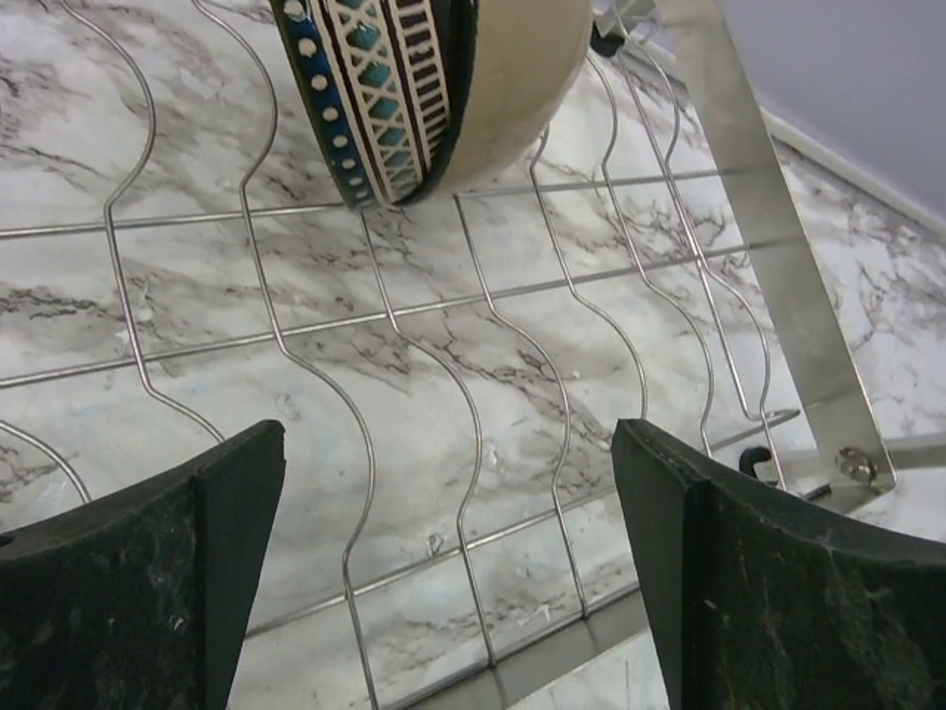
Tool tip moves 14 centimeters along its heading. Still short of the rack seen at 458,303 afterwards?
no

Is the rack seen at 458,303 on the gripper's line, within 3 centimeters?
no

